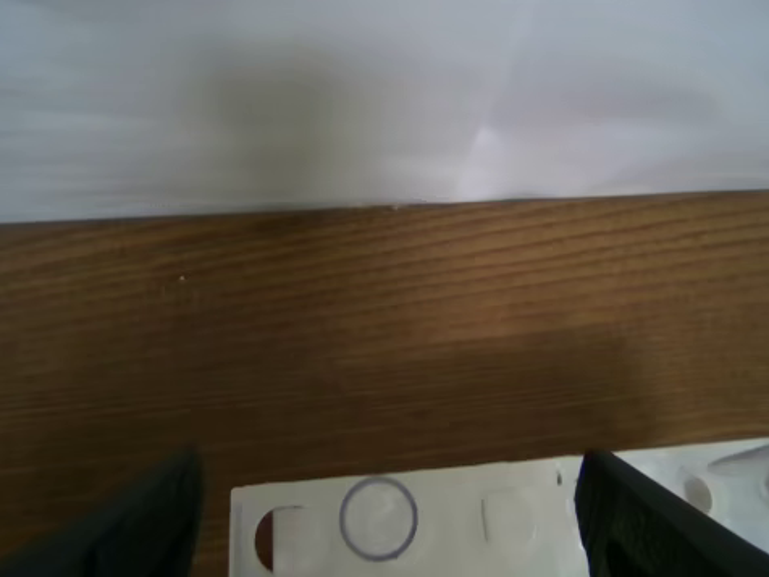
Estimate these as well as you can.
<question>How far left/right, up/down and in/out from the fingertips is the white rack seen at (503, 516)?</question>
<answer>right: 31 millimeters / down: 48 millimeters / forward: 33 millimeters</answer>
